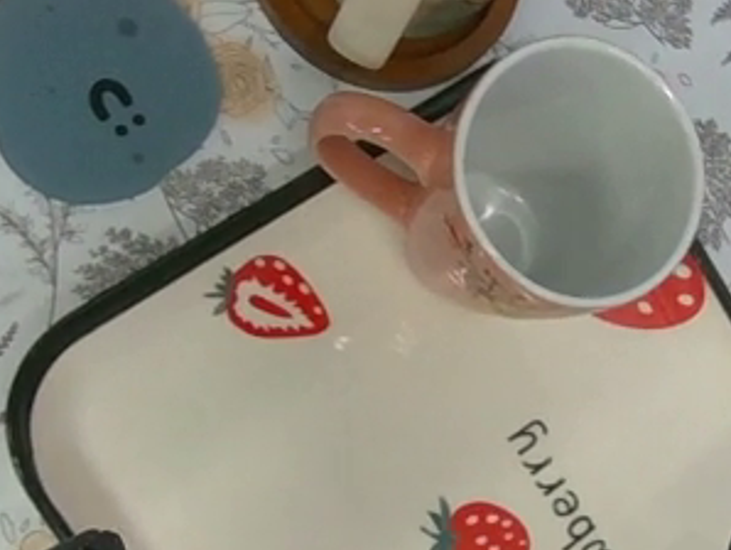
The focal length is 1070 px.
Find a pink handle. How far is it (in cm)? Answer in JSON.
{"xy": [354, 119], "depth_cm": 31.8}
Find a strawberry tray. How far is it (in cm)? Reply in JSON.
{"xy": [425, 492], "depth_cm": 40.6}
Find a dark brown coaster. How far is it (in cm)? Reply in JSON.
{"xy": [425, 62], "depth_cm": 40.6}
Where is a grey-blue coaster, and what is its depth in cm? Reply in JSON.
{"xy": [94, 57], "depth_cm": 37.7}
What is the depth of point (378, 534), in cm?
40.0
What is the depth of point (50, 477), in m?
0.363
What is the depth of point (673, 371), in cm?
43.9
